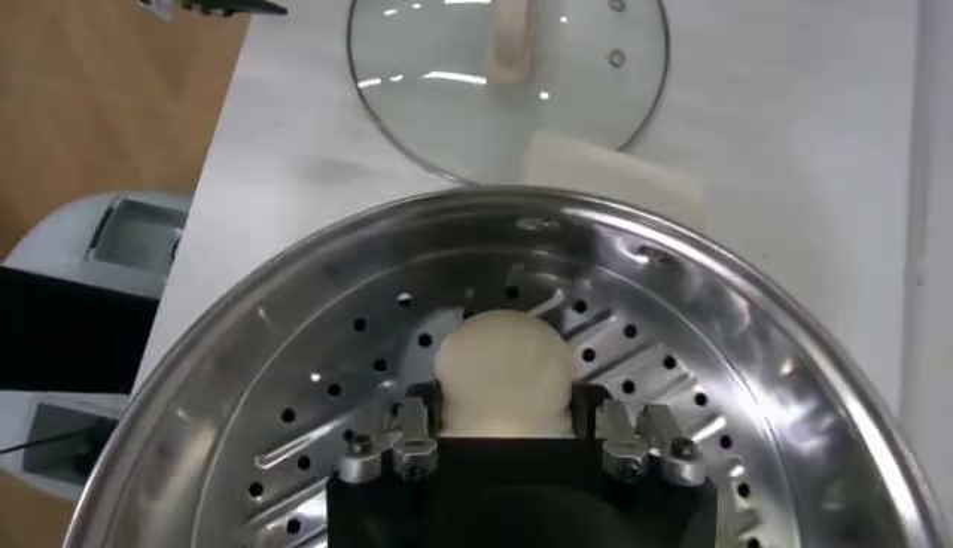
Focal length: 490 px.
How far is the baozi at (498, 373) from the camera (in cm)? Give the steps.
True span ≈ 6.4 cm
Edges: (435, 373), (574, 373)
Apparent span = 574 − 435 = 139 px
Distance from the camera = focal length × true span ÷ apparent span = 490 × 6.4 ÷ 139 = 22.6 cm
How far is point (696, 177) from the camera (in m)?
0.41
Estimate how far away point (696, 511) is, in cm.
13.4
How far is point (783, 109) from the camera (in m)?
0.43
